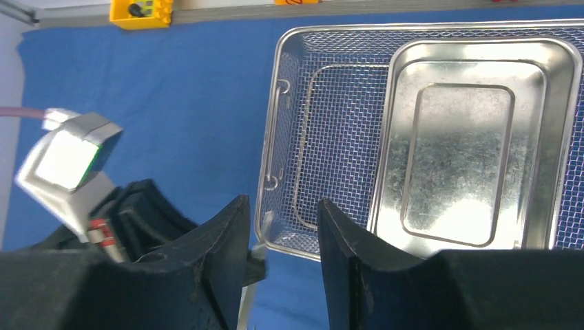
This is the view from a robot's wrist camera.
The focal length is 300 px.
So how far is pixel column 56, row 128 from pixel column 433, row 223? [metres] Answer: 0.347
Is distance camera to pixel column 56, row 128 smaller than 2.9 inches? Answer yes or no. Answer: no
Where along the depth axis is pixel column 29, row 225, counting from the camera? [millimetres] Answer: 601
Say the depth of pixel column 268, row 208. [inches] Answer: 14.0
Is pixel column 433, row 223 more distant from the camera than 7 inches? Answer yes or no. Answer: yes
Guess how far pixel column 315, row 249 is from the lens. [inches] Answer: 13.0
